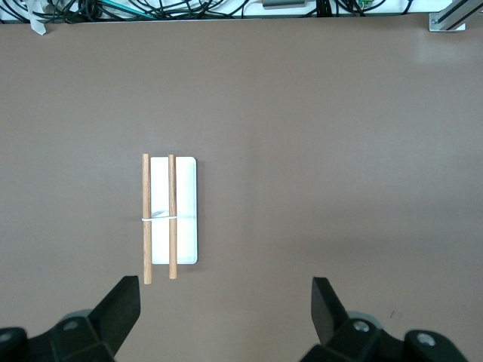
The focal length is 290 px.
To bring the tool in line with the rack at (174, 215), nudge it left.
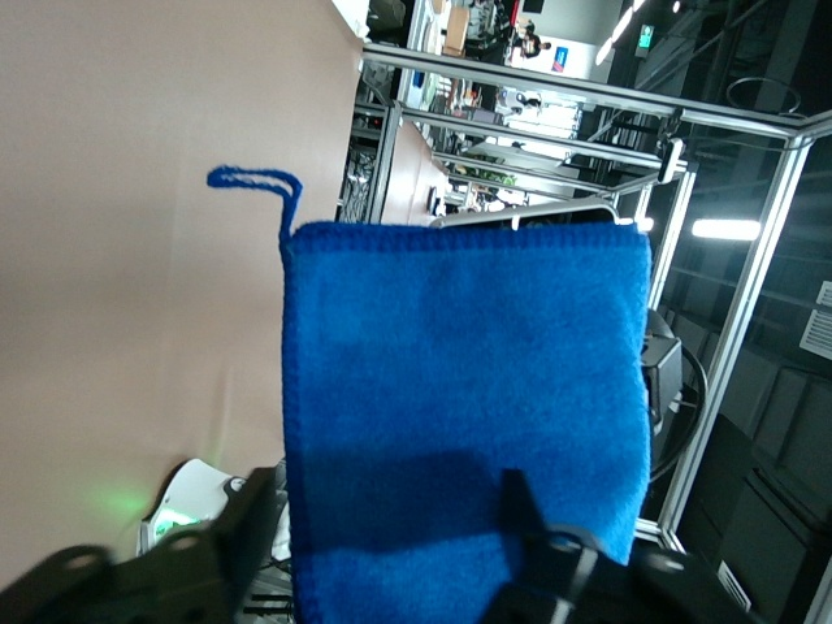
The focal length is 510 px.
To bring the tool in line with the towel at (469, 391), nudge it right.
